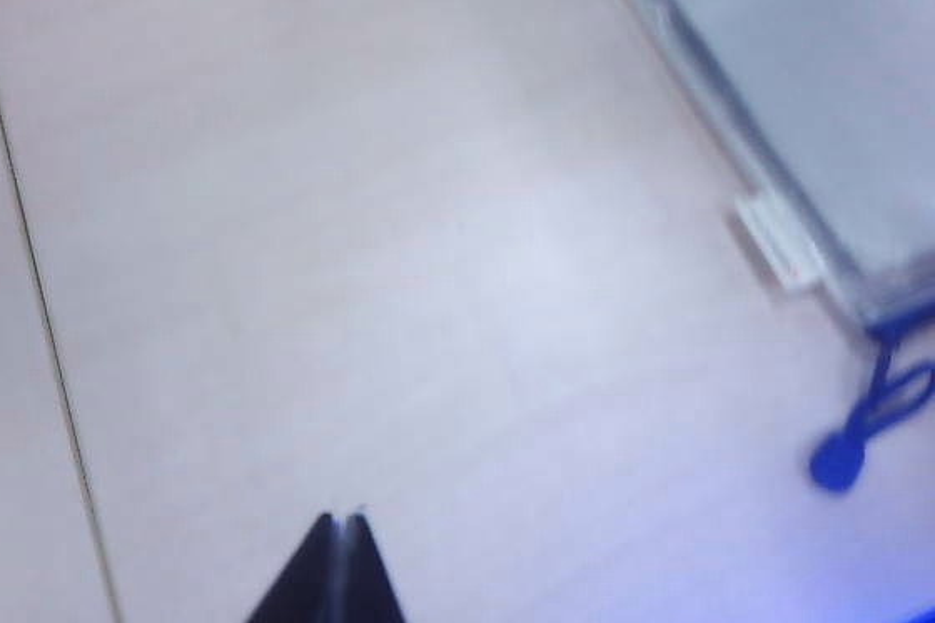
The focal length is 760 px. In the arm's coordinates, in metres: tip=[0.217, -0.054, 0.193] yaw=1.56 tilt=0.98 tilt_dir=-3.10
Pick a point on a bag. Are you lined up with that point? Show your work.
Bag: at (802, 52)
Spot straight below the gripper: (420, 593)
Offset right in the image ≈ 0.162 m
Offset up in the image ≈ 0.215 m
Image right, in the arm's axes = (cos(yaw), sin(yaw)) = (cos(1.56), sin(1.56)) = (0.011, 1.000)
Image up, in the arm's axes = (-sin(yaw), cos(yaw)) = (-1.000, 0.011)
Move = offset right · image right + offset up · image up = 0.162 · (0.011, 1.000) + 0.215 · (-1.000, 0.011) = (-0.213, 0.164) m
Target = tip + move = (0.217, -0.054) + (-0.213, 0.164) = (0.004, 0.110) m
Length of the move = √((-0.213)² + 0.164²) = 0.269 m
Lined up (within 0.02 m)? 0.269 ≥ 0.02, so no
